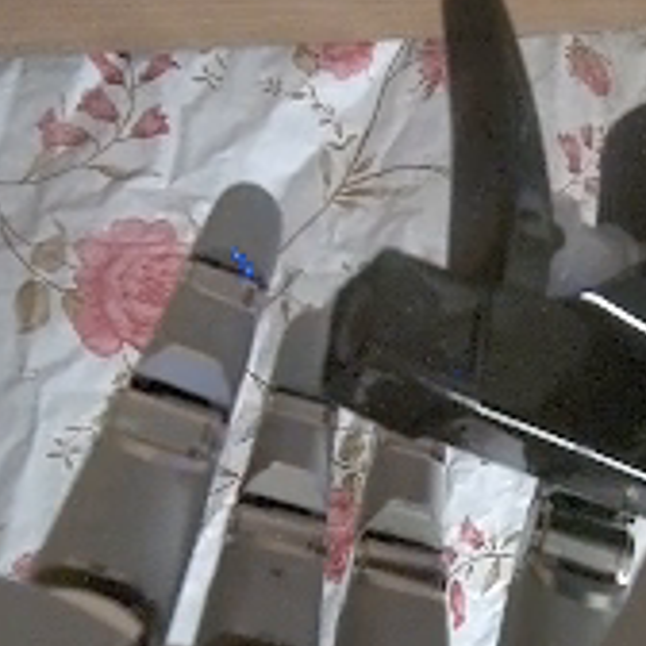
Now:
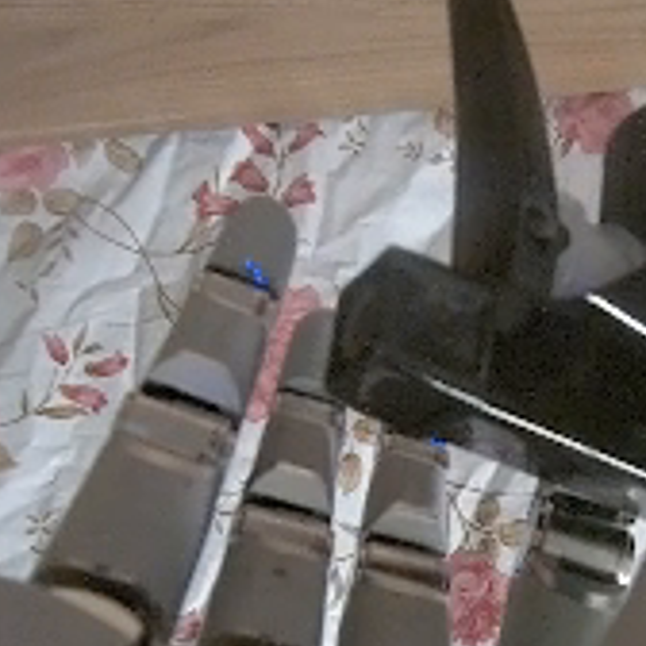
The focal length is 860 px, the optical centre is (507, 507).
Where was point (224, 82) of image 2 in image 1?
[65, 4]
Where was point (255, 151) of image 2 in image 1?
[105, 80]
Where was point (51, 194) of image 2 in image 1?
out of view
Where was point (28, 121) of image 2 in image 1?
out of view
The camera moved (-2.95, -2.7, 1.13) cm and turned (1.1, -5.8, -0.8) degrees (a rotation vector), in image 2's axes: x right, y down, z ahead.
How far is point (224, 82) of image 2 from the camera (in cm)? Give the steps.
Match in image 1: (65, 4)
Lens distortion: small, but non-square pixels can throw off triangulation
Depth ≈ 50.0 cm
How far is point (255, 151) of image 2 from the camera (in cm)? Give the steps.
Match in image 1: (105, 80)
Lens distortion: small, but non-square pixels can throw off triangulation
Depth ≈ 54.7 cm
